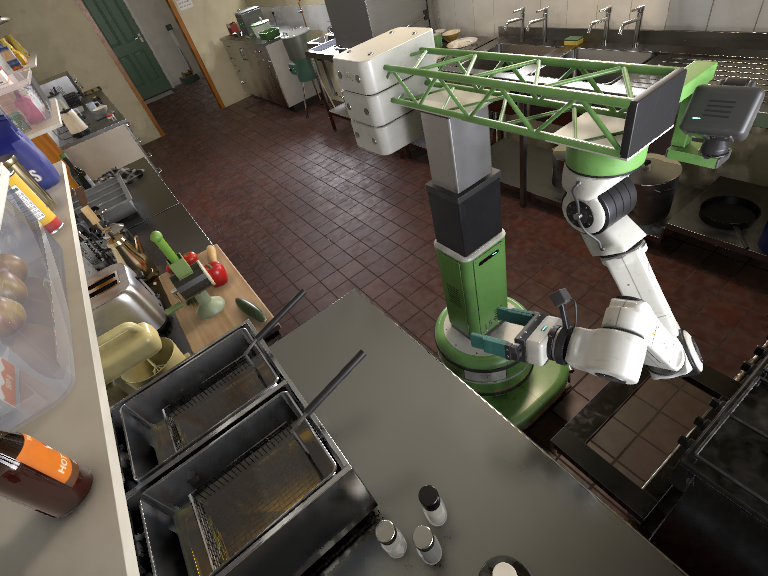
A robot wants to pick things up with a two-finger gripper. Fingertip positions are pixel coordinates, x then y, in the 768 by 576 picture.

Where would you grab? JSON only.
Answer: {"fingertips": [[377, 548], [400, 524]]}

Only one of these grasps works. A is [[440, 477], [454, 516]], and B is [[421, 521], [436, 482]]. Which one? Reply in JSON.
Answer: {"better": "B", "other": "slips"}

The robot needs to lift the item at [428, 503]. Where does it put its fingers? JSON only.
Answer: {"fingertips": [[417, 508], [444, 494]]}

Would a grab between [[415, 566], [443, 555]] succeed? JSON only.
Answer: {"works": false, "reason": "slips"}

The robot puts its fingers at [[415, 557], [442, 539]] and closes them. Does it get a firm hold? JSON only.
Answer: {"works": true}

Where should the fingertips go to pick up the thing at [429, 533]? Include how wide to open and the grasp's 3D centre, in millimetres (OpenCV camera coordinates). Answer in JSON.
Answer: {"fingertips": [[412, 552], [438, 532]], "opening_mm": 56, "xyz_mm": [73, 445, 707]}

